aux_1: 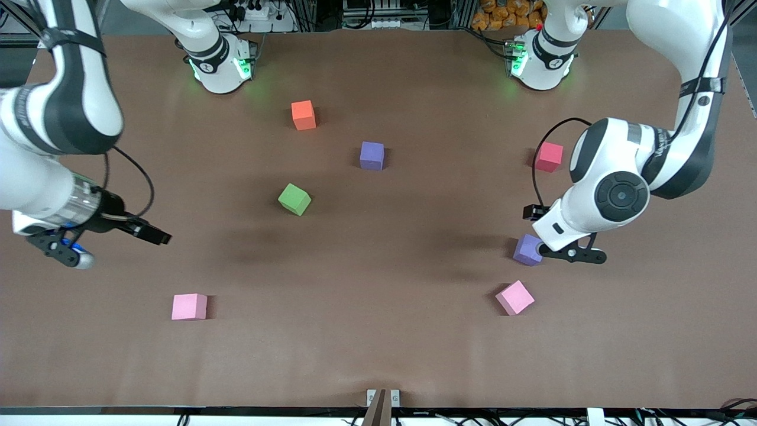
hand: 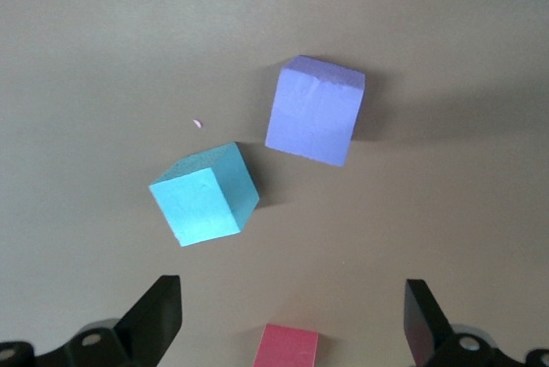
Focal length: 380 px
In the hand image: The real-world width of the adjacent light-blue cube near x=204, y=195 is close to 8.0 cm.
